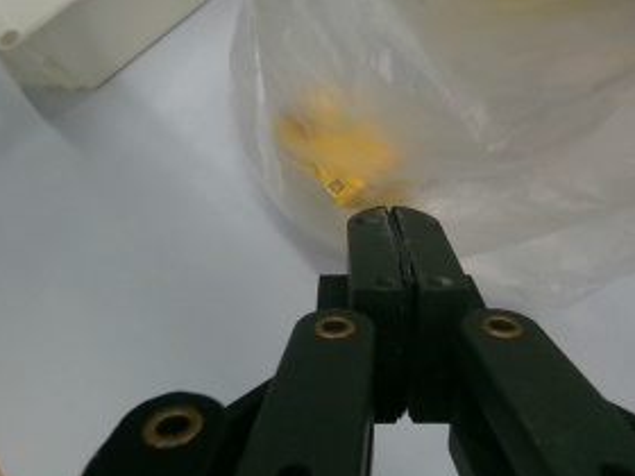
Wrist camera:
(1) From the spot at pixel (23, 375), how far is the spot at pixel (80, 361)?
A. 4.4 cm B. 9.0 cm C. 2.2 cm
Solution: A
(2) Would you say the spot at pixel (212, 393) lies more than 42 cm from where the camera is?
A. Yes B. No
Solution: B
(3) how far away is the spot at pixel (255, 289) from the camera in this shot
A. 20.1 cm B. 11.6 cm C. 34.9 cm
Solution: C
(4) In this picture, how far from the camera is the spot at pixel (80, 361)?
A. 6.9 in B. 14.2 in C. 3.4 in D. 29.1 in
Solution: B
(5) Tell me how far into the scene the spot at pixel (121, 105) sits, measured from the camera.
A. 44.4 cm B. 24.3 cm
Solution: A
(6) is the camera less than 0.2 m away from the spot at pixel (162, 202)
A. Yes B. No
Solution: B
